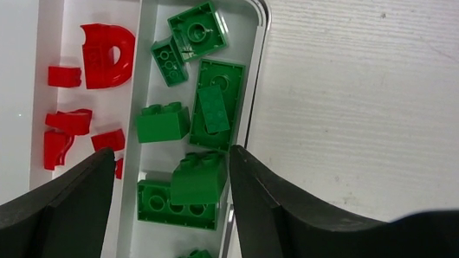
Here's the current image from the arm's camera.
Is the 0.73 inches opening of the gripper too small for the green lego at (197, 29)?
Answer: Yep.
What is the camera-frame offset (left/right, up/down, forward/back) of the small green square brick at (165, 51) relative to the green lego at (197, 29)? Give it in inches. Count right and down and forward as positive.
Answer: [-0.9, +0.6, +0.1]
